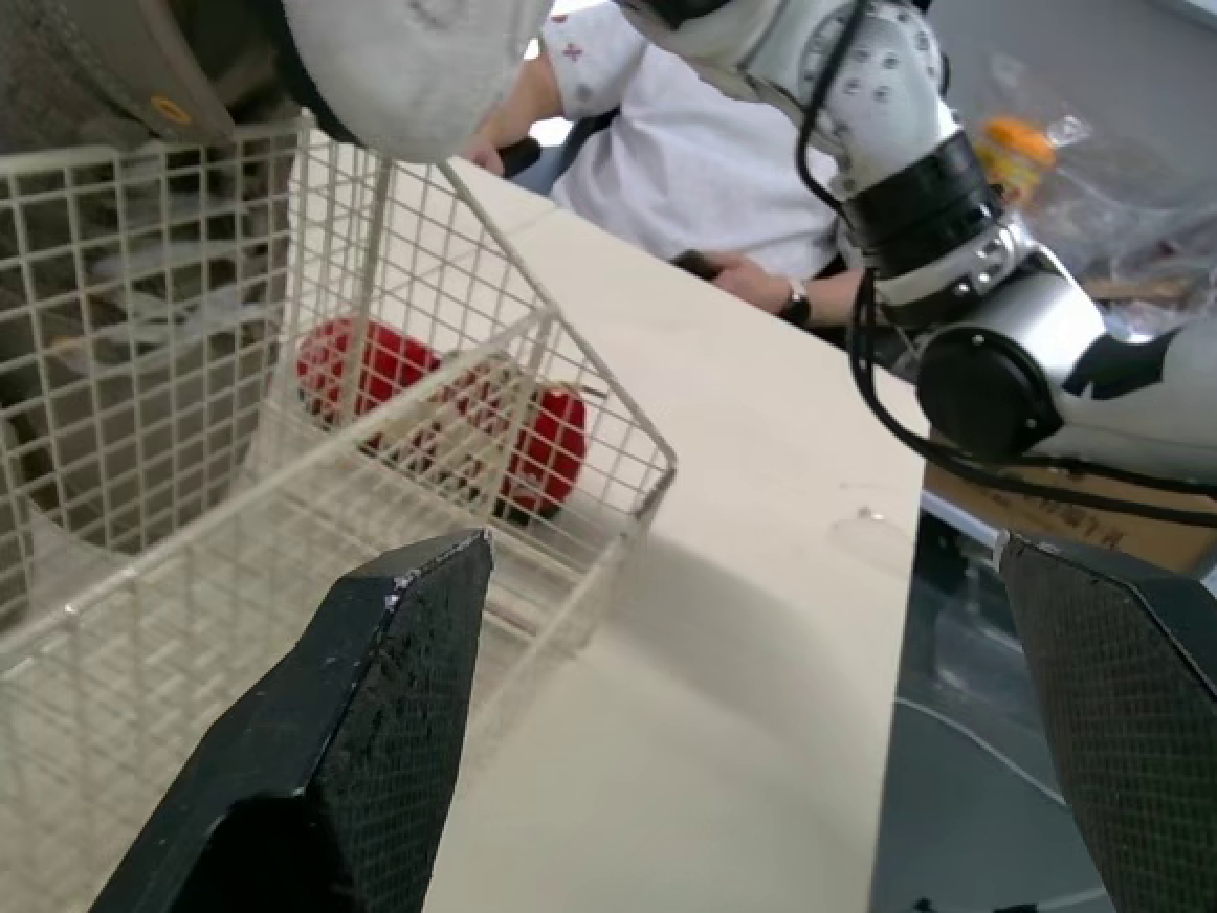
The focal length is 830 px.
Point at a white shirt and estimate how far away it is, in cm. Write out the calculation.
Location: (692, 172)
Edges: (559, 87), (831, 260)
Apparent size = sqrt((831 - 559)^2 + (260 - 87)^2) = 322 px
Physical size: about 44.6 cm
Depth = focal length * physical size / apparent size = 830 * 44.6 / 322 = 115.0 cm
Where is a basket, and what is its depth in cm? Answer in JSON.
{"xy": [296, 419], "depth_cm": 38.4}
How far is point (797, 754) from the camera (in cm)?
37.4
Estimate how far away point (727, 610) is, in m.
0.43
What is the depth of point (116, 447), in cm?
24.9
